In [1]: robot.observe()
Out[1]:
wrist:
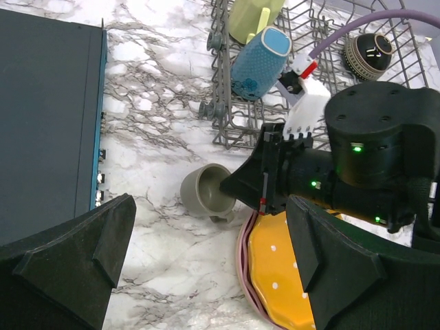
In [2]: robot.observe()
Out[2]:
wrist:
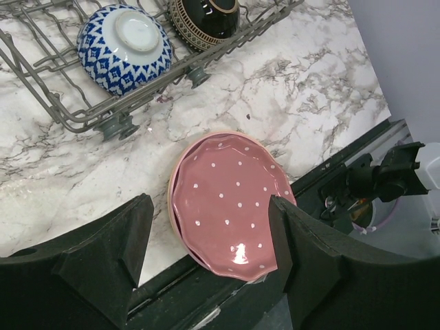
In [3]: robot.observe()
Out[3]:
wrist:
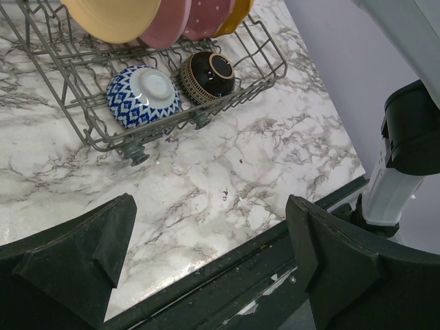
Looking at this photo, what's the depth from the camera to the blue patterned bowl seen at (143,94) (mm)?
381 millimeters
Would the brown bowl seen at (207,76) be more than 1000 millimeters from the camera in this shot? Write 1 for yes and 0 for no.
0
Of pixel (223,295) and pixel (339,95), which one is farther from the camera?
pixel (339,95)
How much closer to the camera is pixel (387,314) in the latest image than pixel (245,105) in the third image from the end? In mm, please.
426 millimeters
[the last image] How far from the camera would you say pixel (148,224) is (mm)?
389 millimeters
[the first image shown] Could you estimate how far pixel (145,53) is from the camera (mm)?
452 millimeters
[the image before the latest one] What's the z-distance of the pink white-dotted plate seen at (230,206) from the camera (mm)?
373 millimeters
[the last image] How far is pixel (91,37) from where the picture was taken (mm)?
433 millimeters
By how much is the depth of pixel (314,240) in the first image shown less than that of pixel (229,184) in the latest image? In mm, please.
386 millimeters
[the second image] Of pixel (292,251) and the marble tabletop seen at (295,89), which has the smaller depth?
pixel (292,251)
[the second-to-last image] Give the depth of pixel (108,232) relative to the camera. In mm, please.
93 millimeters
